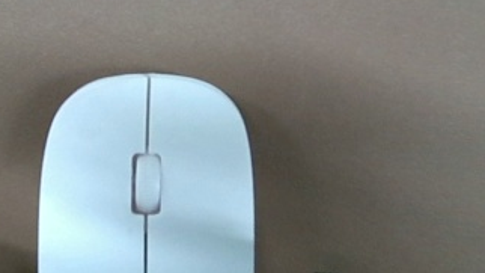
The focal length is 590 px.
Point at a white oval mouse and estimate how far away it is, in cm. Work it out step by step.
Position in the image: (148, 172)
Endpoints: (38, 247), (253, 247)
Size in the image = 253 − 38 = 215 px
True size ≈ 5.9 cm
Distance = focal length × true size ÷ size in the image = 590 × 5.9 ÷ 215 = 16.2 cm
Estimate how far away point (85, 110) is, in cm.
16.2
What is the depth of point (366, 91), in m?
0.173
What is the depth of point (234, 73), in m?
0.172
